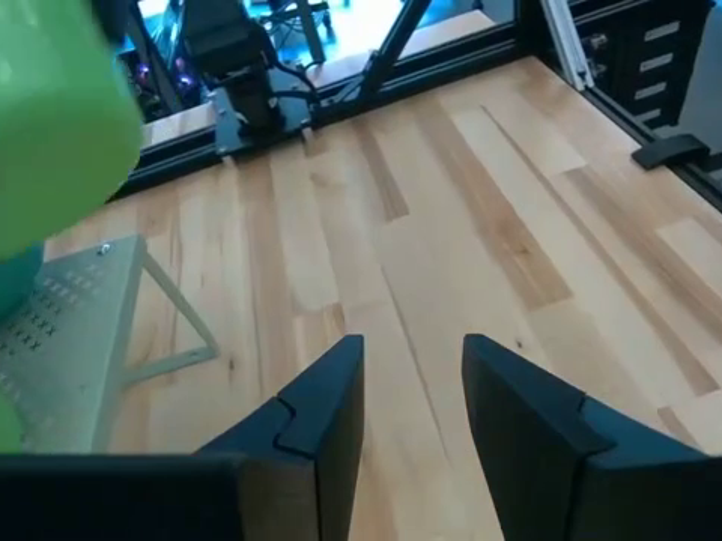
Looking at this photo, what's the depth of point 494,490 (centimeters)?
Roughly 8.7 cm from the viewpoint.
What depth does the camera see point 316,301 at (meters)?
It's 0.438 m away.
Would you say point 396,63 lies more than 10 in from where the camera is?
Yes.
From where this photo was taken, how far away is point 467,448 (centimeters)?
About 31.6 cm.
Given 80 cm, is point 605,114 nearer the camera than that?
Yes.
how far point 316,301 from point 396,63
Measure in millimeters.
That's roughly 381 mm.
